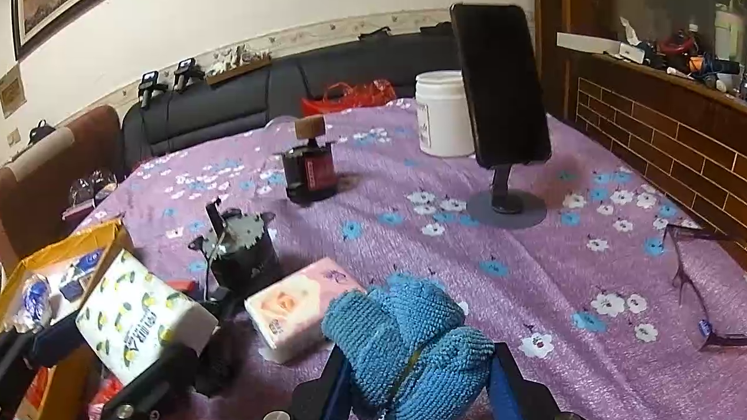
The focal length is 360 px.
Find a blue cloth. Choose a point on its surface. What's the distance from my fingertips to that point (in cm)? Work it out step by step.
Where the fingertips would meet: at (420, 356), depth ≈ 12.9 cm
Blue cloth: at (382, 328), depth ≈ 10.6 cm
Ahead = object depth - fingertip depth = 10.6 - 12.9 = -2.3 cm
Right of the fingertips ≈ -1.2 cm
Down from the fingertips ≈ -1.5 cm
Straight-line distance = √(ahead² + right² + down²) = √((-2.3)² + (-1.2)² + (-1.5)²) = 3.0 cm
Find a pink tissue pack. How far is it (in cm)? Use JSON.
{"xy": [287, 313], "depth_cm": 22.6}
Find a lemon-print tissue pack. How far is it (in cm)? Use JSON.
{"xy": [133, 313], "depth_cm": 12.4}
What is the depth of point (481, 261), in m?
0.292
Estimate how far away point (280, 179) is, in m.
0.454
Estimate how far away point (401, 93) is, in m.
1.399
